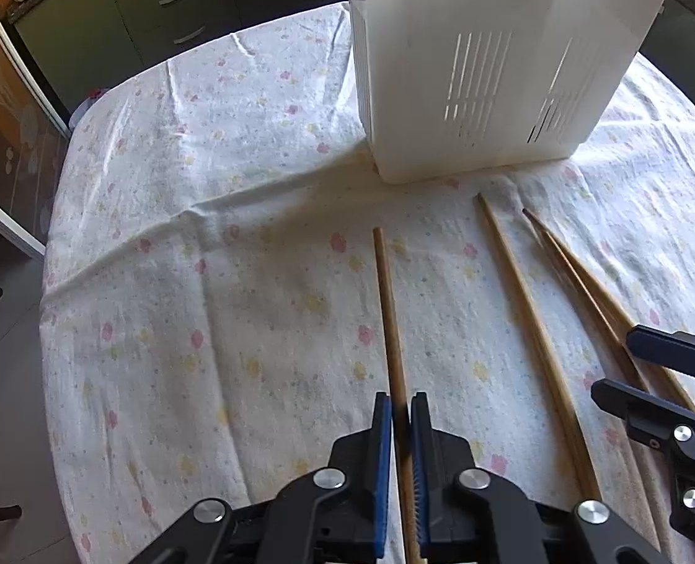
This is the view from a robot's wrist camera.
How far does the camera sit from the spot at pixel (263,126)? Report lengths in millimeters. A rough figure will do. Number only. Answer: 238
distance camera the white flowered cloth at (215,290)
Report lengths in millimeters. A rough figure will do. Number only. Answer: 190
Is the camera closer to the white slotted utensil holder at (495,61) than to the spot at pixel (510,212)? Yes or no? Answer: Yes.
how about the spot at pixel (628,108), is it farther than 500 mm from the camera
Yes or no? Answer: No.
